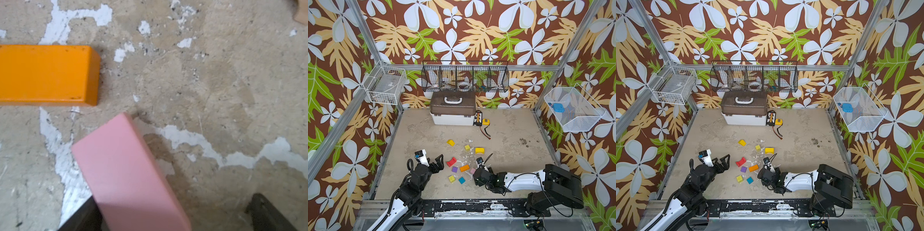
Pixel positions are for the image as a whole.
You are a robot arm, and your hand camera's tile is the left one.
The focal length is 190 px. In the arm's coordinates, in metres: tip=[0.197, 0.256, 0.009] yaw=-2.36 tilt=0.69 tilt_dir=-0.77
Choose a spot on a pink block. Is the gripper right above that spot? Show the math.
Pink block: at (131, 187)
Spot straight below the gripper: (174, 206)
Gap right in the image ≈ -0.018 m
Gap up in the image ≈ 0.011 m
Image right, in the arm's axes = (cos(yaw), sin(yaw)) = (cos(-2.36), sin(-2.36)) = (-0.710, -0.704)
Image up, in the arm's axes = (-sin(yaw), cos(yaw)) = (0.704, -0.710)
Move = gap right × image right + gap up × image up = -0.018 × (-0.710, -0.704) + 0.011 × (0.704, -0.710) = (0.021, 0.005) m
Goal = tip + move = (0.197, 0.256) + (0.021, 0.005) = (0.218, 0.261) m
Distance to move = √(0.021² + 0.005²) = 0.022 m
Lined up (within 0.02 m)? 0.022 ≥ 0.02, so no
